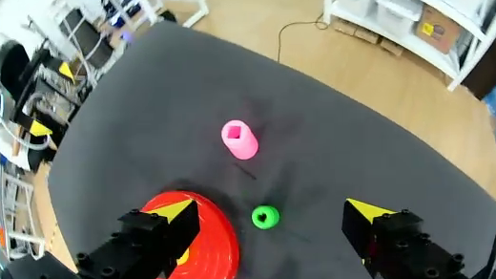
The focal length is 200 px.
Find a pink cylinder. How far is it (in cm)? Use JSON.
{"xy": [238, 140], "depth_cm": 24.1}
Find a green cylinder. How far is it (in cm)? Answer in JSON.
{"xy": [264, 218], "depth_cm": 21.3}
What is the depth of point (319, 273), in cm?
21.3
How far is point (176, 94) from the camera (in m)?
0.348
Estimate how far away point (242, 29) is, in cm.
146.8
